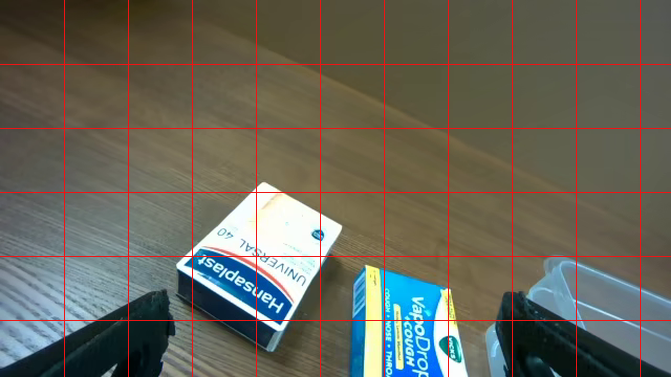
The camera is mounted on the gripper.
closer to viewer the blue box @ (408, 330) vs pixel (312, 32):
The blue box @ (408, 330)
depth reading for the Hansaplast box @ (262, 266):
23.2 centimetres
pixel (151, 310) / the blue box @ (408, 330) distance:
20.1 centimetres
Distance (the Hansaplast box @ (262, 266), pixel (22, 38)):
42.4 centimetres
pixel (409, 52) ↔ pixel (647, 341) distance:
46.3 centimetres
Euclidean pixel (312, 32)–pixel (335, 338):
49.5 centimetres
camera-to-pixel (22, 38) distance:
39.5 centimetres
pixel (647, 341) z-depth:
29.0 centimetres
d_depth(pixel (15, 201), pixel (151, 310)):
16.2 centimetres
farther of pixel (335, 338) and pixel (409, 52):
Pixel (409, 52)
